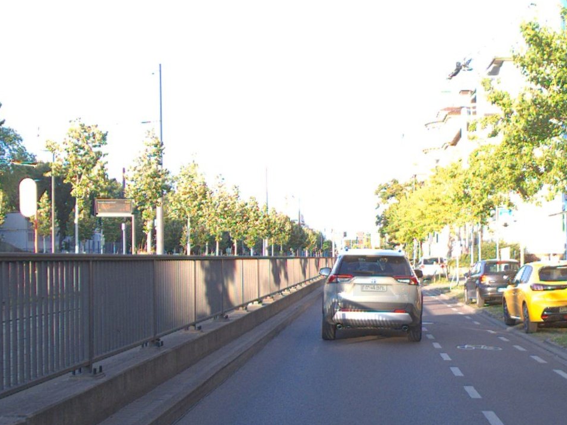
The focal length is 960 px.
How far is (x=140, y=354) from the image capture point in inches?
404

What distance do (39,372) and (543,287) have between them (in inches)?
572

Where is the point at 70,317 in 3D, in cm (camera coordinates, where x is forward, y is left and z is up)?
(778, 166, -80)

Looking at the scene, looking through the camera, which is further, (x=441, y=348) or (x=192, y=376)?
(x=441, y=348)

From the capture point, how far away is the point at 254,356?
14.6m

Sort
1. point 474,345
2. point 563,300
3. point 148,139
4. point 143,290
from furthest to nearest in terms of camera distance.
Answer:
point 148,139 → point 563,300 → point 474,345 → point 143,290

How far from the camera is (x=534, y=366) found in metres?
13.8

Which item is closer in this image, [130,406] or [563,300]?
[130,406]

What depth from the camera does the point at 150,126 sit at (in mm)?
41776

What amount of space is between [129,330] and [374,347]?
7575 mm

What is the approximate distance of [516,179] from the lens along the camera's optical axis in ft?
82.4

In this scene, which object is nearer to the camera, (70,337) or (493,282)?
(70,337)

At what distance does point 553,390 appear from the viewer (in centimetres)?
1124

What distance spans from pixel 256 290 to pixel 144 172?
22227 mm

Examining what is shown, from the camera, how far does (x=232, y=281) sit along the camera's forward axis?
1668 centimetres

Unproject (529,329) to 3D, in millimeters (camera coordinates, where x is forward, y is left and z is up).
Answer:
(20029, -5220, -2377)

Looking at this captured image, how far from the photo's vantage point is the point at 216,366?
476 inches

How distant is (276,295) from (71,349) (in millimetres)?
17704

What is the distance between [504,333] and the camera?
20007mm

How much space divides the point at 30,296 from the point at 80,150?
83.2 feet

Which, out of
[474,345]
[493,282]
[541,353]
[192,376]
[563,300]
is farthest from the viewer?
[493,282]

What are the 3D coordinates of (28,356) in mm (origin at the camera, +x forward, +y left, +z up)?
(6849, 1755, -953)

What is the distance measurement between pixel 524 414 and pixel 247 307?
10861mm
